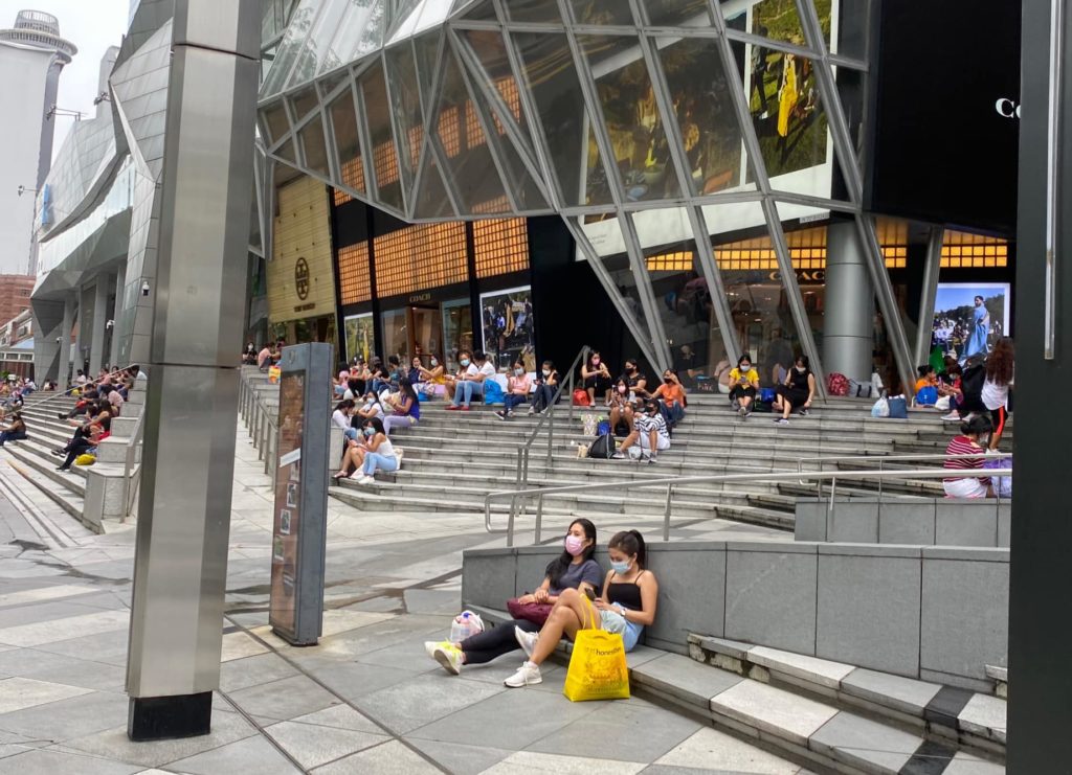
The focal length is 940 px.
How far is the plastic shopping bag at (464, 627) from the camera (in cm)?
653.1
